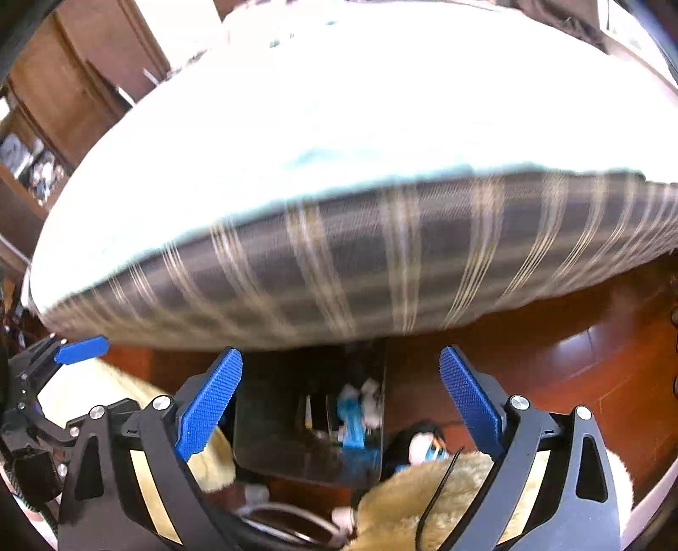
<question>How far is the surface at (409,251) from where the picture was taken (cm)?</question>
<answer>Along the camera's viewing axis, the surface at (409,251) is 11.5 cm out.</answer>
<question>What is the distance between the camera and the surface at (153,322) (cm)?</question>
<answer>In camera coordinates, the surface at (153,322) has a depth of 16.9 cm.</answer>
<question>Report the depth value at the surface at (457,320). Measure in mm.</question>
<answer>The distance from the camera to the surface at (457,320) is 185 mm.</answer>
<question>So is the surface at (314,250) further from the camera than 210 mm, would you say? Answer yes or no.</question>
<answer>no</answer>
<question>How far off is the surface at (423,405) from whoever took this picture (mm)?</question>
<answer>The surface at (423,405) is at a depth of 442 mm.</answer>
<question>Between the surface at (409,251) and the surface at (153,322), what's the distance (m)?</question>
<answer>As the crow flies, the surface at (409,251) to the surface at (153,322) is 0.194 m.</answer>
